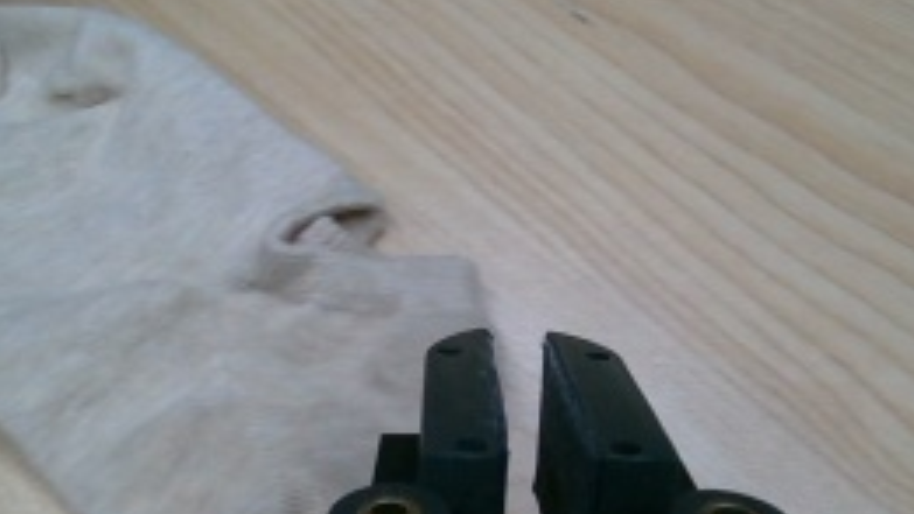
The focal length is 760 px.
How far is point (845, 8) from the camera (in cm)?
20.2
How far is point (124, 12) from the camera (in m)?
0.205
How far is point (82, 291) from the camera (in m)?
0.149
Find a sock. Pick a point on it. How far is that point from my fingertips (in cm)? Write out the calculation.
Where the fingertips would meet: at (513, 428), depth: about 11.2 cm
Sock: at (183, 330), depth: about 14.3 cm
Forward = object depth - fingertip depth = 14.3 - 11.2 = 3.1 cm
Right of the fingertips: about -6.0 cm
Down from the fingertips: about -1.6 cm
Straight-line distance = sqrt(forward^2 + right^2 + down^2) = sqrt(3.1^2 + (-6.0)^2 + (-1.6)^2) = 6.9 cm
